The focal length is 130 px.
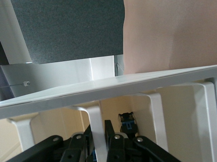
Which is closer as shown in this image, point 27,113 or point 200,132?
point 27,113

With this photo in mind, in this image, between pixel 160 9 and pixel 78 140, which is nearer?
pixel 78 140

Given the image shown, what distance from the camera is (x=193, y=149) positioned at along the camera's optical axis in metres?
0.194

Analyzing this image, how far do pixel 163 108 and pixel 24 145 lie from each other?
205mm

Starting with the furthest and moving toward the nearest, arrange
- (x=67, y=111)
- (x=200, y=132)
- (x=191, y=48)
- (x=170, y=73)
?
(x=67, y=111)
(x=191, y=48)
(x=200, y=132)
(x=170, y=73)

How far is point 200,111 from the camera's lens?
0.543 ft

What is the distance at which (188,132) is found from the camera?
0.197 meters

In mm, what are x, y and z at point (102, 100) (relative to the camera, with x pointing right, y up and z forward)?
(-14, -37, 262)

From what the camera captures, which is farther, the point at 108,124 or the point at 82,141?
the point at 108,124

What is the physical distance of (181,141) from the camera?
214 millimetres

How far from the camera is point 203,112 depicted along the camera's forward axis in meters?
0.162

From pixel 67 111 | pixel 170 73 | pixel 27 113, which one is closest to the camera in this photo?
pixel 27 113

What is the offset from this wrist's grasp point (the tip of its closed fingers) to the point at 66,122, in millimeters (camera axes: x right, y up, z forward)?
(-64, -8, 62)

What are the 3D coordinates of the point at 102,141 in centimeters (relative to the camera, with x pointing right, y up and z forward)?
(-0.7, -6.0, 13.3)

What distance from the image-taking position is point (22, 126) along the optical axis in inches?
4.78

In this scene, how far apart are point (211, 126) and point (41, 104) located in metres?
0.190

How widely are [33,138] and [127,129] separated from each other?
161 millimetres

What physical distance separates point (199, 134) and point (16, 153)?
0.859 ft

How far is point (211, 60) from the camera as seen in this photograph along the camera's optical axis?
0.172m

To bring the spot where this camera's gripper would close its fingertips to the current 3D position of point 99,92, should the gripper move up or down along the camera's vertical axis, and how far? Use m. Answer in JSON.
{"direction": "up", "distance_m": 0.052}

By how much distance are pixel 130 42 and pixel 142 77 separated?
1.194 ft

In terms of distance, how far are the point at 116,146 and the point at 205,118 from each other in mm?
128

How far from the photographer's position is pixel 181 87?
19.1 centimetres

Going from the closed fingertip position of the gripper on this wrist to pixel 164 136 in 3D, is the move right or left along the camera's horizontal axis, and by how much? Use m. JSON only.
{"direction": "right", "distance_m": 0.070}

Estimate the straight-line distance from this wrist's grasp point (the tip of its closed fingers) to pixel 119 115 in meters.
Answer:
0.103

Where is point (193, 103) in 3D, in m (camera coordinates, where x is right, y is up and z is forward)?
(0.113, -0.029, 0.175)

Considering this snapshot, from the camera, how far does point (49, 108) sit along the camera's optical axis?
4.89 inches
